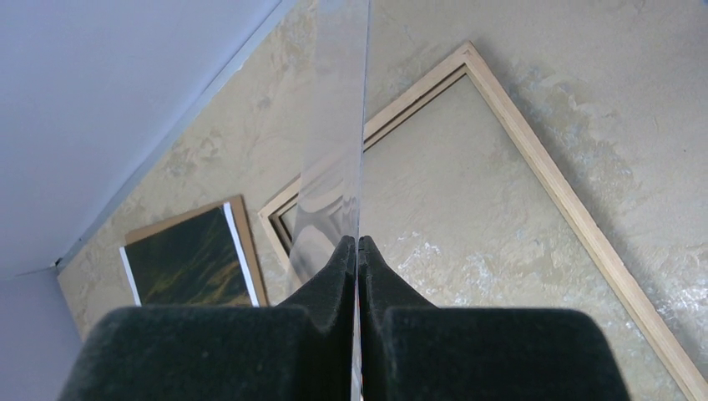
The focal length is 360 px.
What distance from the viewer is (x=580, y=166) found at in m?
0.334

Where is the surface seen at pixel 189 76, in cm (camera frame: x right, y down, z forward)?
(-24.2, -18.5, 51.1)

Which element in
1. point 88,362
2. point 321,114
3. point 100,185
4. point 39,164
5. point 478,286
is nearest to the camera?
point 88,362

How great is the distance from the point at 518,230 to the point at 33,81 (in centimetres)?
55.1

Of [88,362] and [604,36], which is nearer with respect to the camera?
[88,362]

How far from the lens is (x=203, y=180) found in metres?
0.560

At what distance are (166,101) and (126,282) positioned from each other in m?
0.368

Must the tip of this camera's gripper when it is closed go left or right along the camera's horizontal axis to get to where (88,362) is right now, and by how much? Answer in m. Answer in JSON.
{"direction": "left", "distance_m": 0.022}

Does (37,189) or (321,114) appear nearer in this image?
(321,114)

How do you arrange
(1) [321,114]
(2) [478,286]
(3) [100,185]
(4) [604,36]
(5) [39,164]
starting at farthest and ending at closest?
(3) [100,185] > (5) [39,164] > (1) [321,114] > (2) [478,286] > (4) [604,36]

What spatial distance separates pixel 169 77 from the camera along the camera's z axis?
0.493 meters

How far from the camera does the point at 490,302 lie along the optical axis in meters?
0.382

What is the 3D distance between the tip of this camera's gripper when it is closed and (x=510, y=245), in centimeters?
26.9

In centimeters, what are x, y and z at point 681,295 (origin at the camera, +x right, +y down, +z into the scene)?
(27.7, 7.6, 30.9)

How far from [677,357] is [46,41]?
663 mm

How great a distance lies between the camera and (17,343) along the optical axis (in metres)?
0.729

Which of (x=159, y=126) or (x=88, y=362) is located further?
(x=159, y=126)

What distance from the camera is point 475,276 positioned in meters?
0.387

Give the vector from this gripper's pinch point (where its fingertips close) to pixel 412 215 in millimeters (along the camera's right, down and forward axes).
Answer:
(61, -6, 263)

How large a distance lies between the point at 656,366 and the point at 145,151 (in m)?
0.730

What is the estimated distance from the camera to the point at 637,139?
313mm

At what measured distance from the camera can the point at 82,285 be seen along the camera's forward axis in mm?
755

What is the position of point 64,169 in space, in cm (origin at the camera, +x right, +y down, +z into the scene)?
(-45.8, -5.8, 55.4)

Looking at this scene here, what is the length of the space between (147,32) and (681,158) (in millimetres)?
555

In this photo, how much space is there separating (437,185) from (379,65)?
15.1cm

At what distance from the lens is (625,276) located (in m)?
0.311

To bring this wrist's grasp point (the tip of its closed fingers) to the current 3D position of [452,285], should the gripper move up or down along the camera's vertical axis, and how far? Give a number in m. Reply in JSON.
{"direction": "down", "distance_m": 0.071}
